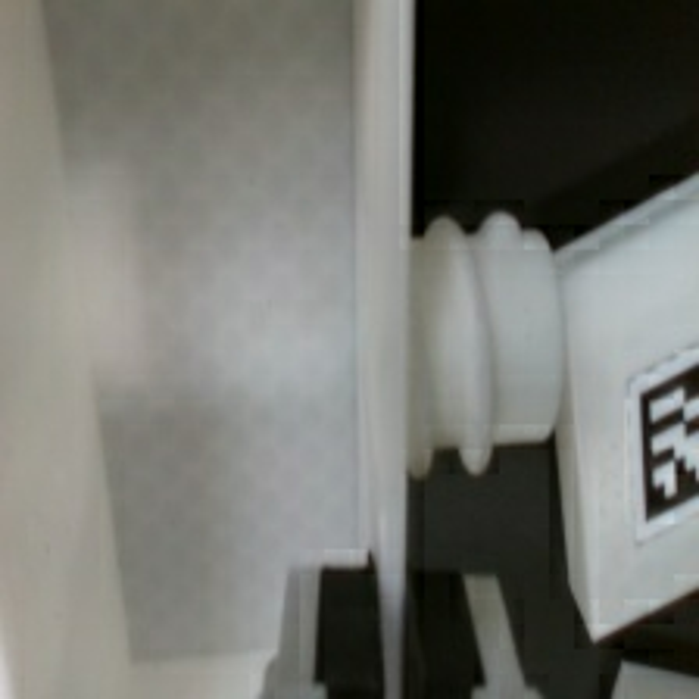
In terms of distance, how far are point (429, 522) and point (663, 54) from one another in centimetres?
7.9

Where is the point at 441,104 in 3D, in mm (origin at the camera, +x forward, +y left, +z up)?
(103, -18, 28)

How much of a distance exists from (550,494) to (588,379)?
0.026m

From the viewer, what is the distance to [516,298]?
0.104 meters

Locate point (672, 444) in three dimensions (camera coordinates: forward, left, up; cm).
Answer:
(11.1, -7.2, -1.3)

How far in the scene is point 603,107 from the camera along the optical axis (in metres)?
0.106

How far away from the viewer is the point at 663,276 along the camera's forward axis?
10.3 centimetres

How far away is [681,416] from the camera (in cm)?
11.0

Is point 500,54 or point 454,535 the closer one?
point 500,54

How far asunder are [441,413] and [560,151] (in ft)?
0.136

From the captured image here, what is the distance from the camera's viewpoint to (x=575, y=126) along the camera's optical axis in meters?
0.106

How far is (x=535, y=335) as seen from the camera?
10.4 centimetres

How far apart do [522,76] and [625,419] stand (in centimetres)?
4.8

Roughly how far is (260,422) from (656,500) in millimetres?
97

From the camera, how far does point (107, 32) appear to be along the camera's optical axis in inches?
4.37

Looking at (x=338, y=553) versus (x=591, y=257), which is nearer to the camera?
(x=591, y=257)

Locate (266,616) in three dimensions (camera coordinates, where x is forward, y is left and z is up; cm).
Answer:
(14.6, 2.6, -4.5)

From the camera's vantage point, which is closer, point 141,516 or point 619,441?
point 619,441

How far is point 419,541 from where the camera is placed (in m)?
0.126

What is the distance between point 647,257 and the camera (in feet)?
0.337

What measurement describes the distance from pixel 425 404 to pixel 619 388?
0.140 feet
